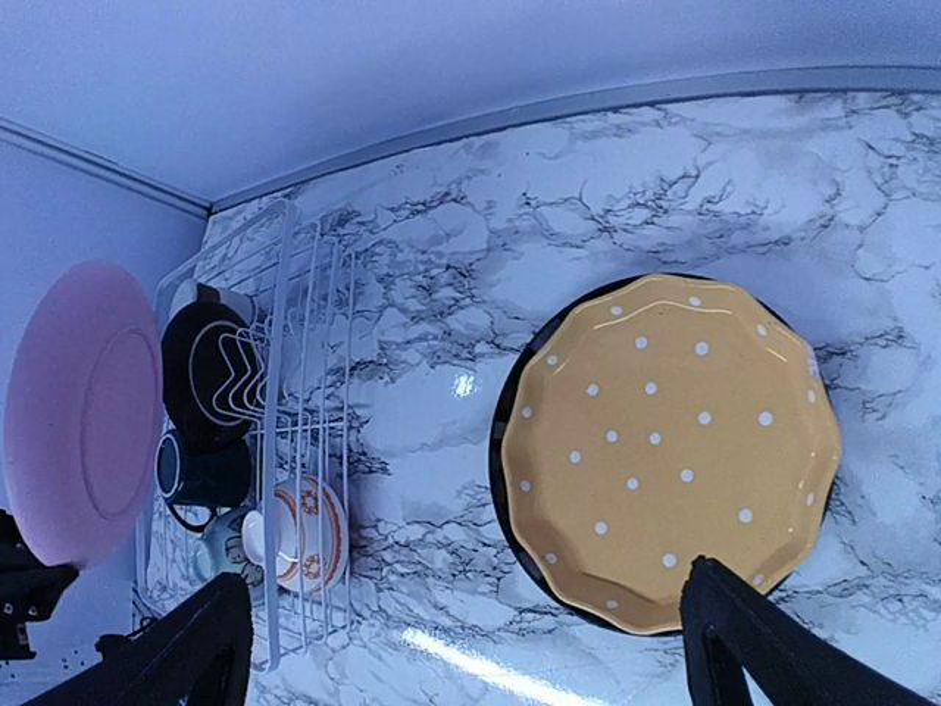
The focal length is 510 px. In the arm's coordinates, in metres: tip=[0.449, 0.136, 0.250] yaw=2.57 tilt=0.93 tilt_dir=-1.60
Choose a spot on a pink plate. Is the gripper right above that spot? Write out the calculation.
Pink plate: pixel (83, 396)
Where the gripper would land: (669, 529)
Error right in the picture ≈ -0.222 m
Error up in the picture ≈ 0.061 m
Picture right, in the arm's axes = (cos(yaw), sin(yaw)) = (cos(2.57), sin(2.57)) = (-0.841, 0.541)
Picture up, in the arm's axes = (-sin(yaw), cos(yaw)) = (-0.541, -0.841)
Move = error right * picture right + error up * picture up = -0.222 * (-0.841, 0.541) + 0.061 * (-0.541, -0.841) = (0.154, -0.171) m
Target = tip + move = (0.449, 0.136) + (0.154, -0.171) = (0.603, -0.035) m
Distance to move = sqrt(0.154^2 + (-0.171)^2) = 0.230 m
Lined up (within 0.02 m)? 0.230 >= 0.02, so no
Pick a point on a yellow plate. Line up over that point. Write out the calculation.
Yellow plate: pixel (674, 433)
Where the gripper would land: (669, 529)
Error right in the picture ≈ 0.006 m
Error up in the picture ≈ 0.052 m
Picture right, in the arm's axes = (cos(yaw), sin(yaw)) = (cos(2.57), sin(2.57)) = (-0.841, 0.541)
Picture up, in the arm's axes = (-sin(yaw), cos(yaw)) = (-0.541, -0.841)
Move = error right * picture right + error up * picture up = 0.006 * (-0.841, 0.541) + 0.052 * (-0.541, -0.841) = (-0.033, -0.040) m
Target = tip + move = (0.449, 0.136) + (-0.033, -0.040) = (0.416, 0.096) m
Distance to move = sqrt((-0.033)^2 + (-0.040)^2) = 0.052 m
Lined up before the move (within 0.02 m)? 0.052 >= 0.02, so no
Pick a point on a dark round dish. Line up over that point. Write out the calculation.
Dark round dish: pixel (203, 378)
Where the gripper would land: (669, 529)
Error right in the picture ≈ -0.403 m
Error up in the picture ≈ 0.127 m
Picture right, in the arm's axes = (cos(yaw), sin(yaw)) = (cos(2.57), sin(2.57)) = (-0.841, 0.541)
Picture up, in the arm's axes = (-sin(yaw), cos(yaw)) = (-0.541, -0.841)
Move = error right * picture right + error up * picture up = -0.403 * (-0.841, 0.541) + 0.127 * (-0.541, -0.841) = (0.270, -0.325) m
Target = tip + move = (0.449, 0.136) + (0.270, -0.325) = (0.719, -0.189) m
Distance to move = sqrt(0.270^2 + (-0.325)^2) = 0.423 m
Lined up before the move (within 0.02 m)? 0.423 >= 0.02, so no
